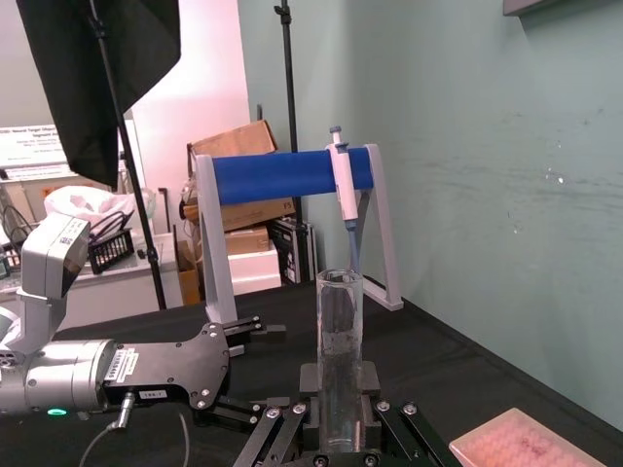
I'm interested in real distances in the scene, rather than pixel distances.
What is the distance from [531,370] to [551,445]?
1.945 feet

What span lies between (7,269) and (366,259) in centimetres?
111.5

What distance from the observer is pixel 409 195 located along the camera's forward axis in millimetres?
1091

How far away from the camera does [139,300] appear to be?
3.759 feet

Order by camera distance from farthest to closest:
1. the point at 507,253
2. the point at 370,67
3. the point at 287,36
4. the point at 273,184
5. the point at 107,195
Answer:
the point at 107,195, the point at 370,67, the point at 287,36, the point at 507,253, the point at 273,184

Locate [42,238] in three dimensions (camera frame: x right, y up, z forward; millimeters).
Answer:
(-163, 1, 226)

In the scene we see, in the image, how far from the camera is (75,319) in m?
1.115

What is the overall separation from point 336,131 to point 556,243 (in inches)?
18.13

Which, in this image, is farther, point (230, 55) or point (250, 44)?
point (230, 55)

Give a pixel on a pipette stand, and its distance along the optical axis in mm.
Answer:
(293, 175), 587 mm

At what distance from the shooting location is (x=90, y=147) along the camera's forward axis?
1014mm

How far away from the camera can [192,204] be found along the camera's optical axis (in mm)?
2106

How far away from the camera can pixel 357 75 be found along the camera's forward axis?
123.6 centimetres

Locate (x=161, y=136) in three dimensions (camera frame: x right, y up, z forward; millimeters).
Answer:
(-981, 656, 2427)

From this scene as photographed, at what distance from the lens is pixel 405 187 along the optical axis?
1100 mm

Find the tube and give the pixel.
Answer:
(339, 360)

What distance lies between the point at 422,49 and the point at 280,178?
612 mm

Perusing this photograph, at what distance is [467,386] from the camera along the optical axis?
450mm

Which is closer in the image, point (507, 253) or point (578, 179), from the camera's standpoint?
point (578, 179)
